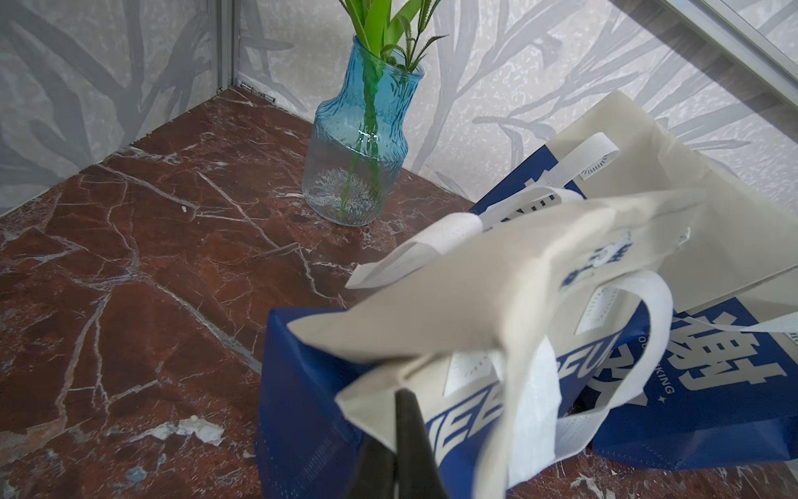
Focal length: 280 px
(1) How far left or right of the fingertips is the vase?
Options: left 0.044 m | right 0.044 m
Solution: left 0.044 m
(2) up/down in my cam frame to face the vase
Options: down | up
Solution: up
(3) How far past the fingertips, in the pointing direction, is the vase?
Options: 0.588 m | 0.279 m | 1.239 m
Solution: 0.279 m
